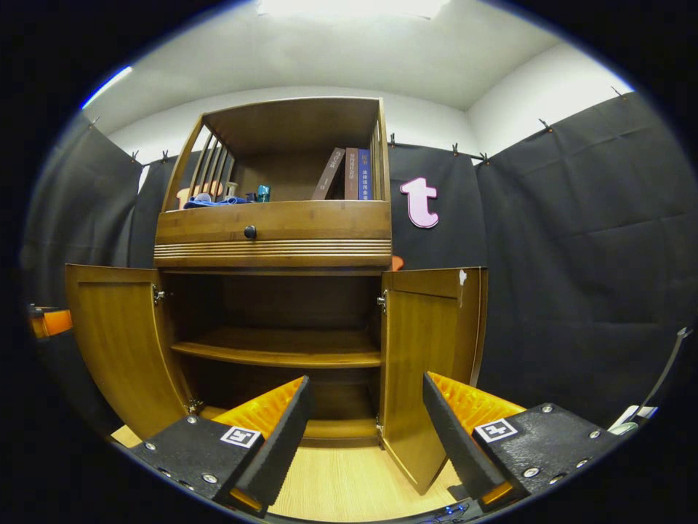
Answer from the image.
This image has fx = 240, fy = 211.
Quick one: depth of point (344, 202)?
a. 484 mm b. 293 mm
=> a
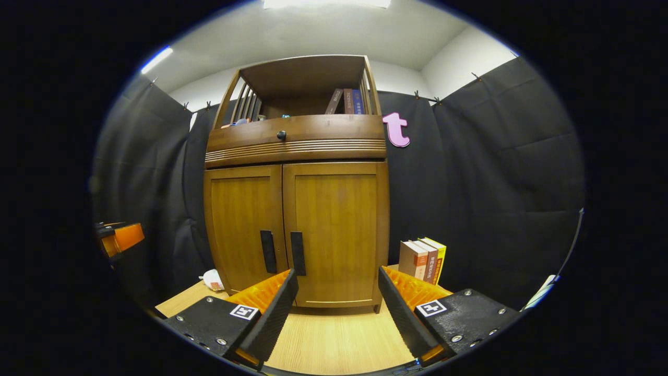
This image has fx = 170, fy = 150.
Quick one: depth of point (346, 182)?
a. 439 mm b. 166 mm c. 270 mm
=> a
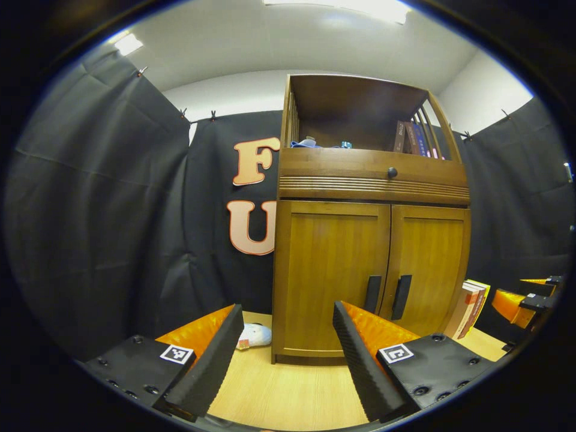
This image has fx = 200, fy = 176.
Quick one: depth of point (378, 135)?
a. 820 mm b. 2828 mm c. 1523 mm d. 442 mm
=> a
